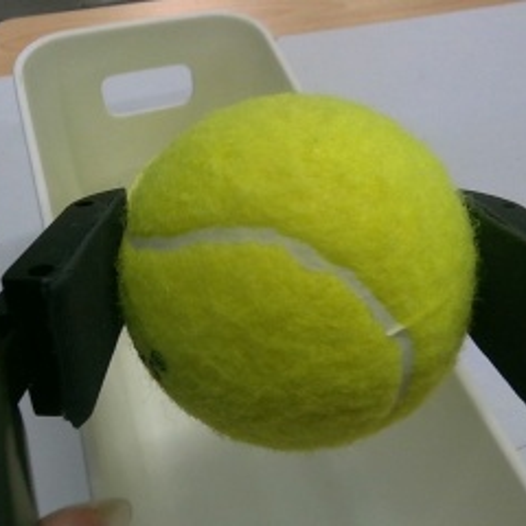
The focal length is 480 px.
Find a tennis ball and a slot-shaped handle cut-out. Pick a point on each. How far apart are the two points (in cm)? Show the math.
Tennis ball: pixel (299, 246), depth ≈ 7.5 cm
Slot-shaped handle cut-out: pixel (147, 90), depth ≈ 30.9 cm
Gap across the image ≈ 13.5 cm
Depth gap = 30.9 − 7.5 = 23.4 cm
Total distance = √(gap across the image² + depth gap²) = √(13.5² + 23.4²) = 27.0 cm
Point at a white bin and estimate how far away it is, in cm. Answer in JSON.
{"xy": [435, 472], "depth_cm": 13.8}
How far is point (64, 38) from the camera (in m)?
0.184
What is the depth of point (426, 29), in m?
0.369
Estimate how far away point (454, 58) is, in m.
0.351
